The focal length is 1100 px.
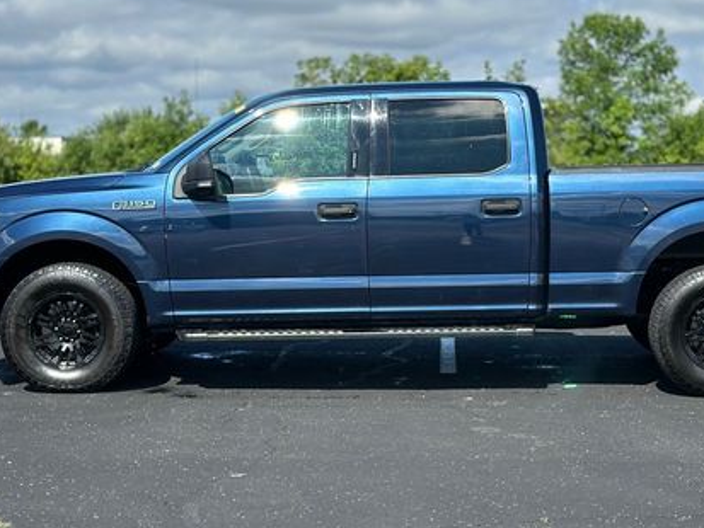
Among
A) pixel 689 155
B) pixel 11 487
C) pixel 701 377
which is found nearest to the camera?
pixel 11 487

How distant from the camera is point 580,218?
7.05 metres

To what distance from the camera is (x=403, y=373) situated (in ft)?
26.6

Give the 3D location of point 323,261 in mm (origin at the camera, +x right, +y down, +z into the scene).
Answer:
(-188, -17, 7241)

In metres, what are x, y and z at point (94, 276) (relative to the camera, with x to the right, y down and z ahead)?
(-1.70, 0.08, 7.42)

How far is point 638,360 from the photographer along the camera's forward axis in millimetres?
8554

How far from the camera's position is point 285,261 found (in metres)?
7.27

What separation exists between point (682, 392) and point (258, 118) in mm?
3387

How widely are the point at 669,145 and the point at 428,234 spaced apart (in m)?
41.4

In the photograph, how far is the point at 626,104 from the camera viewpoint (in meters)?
45.7

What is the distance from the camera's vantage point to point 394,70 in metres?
40.0

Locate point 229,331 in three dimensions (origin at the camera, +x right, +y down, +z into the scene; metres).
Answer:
(-0.82, 0.45, 7.45)

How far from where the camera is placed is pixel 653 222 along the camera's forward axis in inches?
277

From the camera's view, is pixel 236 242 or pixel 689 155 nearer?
pixel 236 242

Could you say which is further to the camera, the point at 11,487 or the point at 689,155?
the point at 689,155

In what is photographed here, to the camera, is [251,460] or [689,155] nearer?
[251,460]

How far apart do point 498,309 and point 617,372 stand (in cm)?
138

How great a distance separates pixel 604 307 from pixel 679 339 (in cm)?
53

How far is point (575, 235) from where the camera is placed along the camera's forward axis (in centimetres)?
708

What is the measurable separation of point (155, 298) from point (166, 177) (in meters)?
0.80

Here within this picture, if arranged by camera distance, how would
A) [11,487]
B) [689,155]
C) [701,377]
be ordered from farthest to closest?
[689,155]
[701,377]
[11,487]

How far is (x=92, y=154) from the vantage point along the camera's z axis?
51621 mm

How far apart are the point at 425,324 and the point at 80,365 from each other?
2329mm
